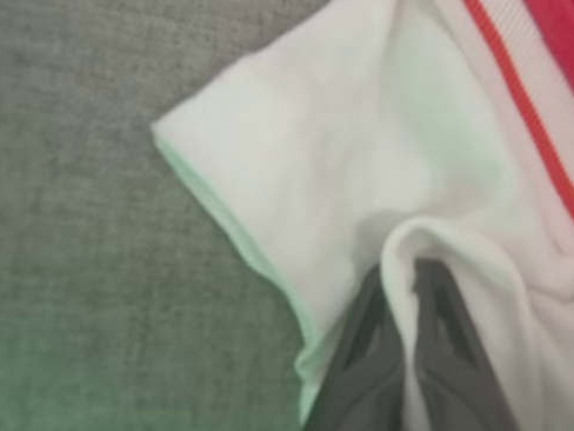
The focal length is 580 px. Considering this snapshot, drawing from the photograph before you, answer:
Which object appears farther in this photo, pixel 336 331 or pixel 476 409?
pixel 336 331

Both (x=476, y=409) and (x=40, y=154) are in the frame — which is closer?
(x=476, y=409)

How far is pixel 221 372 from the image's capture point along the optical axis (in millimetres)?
87

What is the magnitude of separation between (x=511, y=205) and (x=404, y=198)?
0.019 m

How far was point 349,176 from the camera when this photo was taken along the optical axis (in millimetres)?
94

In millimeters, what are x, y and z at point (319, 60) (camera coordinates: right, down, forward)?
(5, -25, 96)

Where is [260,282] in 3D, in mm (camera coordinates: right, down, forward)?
(-4, 10, 90)

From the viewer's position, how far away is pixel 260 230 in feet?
0.290

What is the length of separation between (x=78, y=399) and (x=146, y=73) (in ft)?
0.154

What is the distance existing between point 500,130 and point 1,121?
0.075 metres

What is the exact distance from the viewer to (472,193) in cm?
9.5

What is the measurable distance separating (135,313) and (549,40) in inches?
3.40

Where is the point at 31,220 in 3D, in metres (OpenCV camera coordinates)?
(-0.033, 0.001, 0.085)

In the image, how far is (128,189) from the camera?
3.48 inches

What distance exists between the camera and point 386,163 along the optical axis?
9.6 cm

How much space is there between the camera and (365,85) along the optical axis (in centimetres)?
9.7

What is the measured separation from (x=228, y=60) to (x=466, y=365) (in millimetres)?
60

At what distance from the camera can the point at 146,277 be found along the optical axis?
8.7 cm

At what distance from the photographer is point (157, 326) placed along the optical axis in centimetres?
8.6

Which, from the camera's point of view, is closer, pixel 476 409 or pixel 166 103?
pixel 476 409
